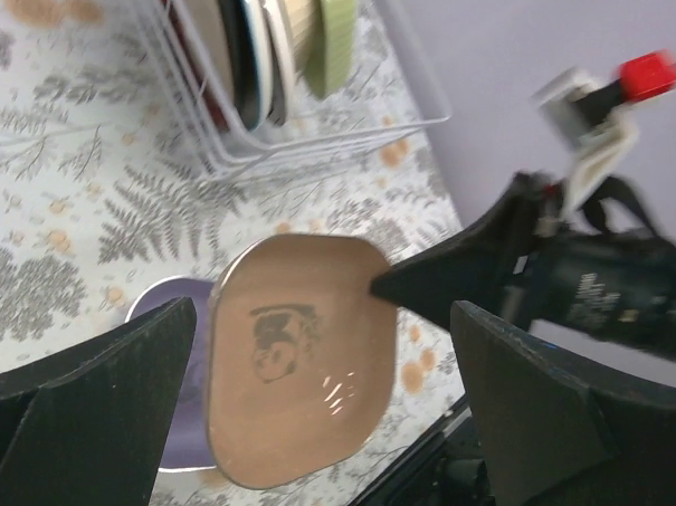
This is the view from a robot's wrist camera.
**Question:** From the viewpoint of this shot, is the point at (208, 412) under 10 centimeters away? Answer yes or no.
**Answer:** no

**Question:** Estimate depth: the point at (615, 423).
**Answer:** approximately 6.8 centimeters

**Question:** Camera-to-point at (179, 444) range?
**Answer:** approximately 34.0 centimeters

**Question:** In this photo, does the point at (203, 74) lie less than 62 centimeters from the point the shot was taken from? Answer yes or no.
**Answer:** yes

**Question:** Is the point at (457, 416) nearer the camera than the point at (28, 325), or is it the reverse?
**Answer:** the point at (28, 325)

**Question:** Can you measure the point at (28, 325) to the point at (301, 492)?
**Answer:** approximately 27.2 centimeters

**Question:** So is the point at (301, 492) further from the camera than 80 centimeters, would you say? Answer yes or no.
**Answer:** no

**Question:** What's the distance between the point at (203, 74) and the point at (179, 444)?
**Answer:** approximately 31.8 centimeters

